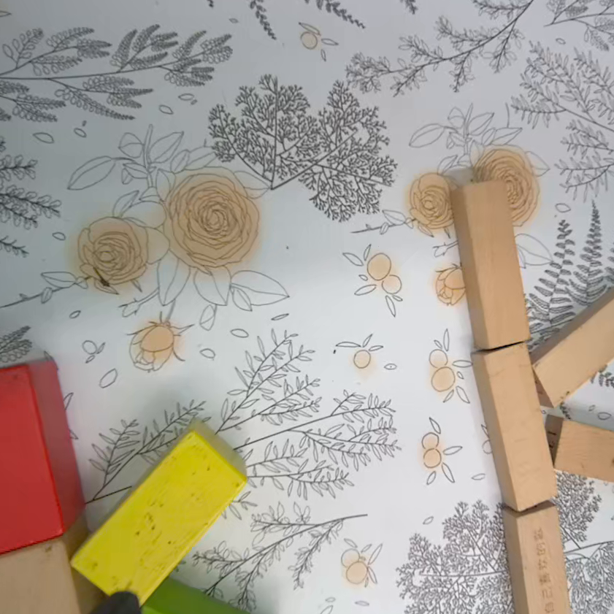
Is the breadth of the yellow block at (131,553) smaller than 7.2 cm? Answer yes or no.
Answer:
Yes.
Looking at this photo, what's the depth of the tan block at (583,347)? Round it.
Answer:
25 cm.
